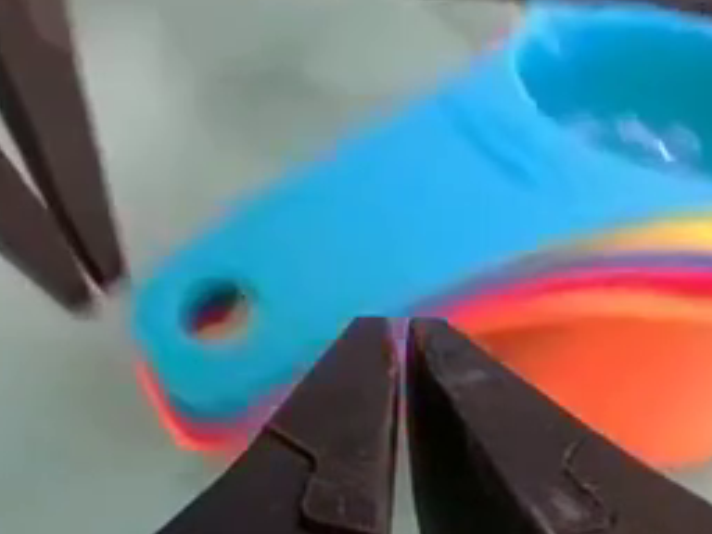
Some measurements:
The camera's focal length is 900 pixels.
<question>I'd like to know which is nearer the camera: the surface at (76, 502) or the surface at (396, 362).</question>
<answer>the surface at (396, 362)</answer>
<question>Tell me if the surface at (12, 524) is farther away than the surface at (343, 393). True or false?</question>
<answer>true</answer>
<question>Report the depth value at the surface at (451, 65). Report lengths in centimeters.</question>
<answer>28.2 centimeters</answer>
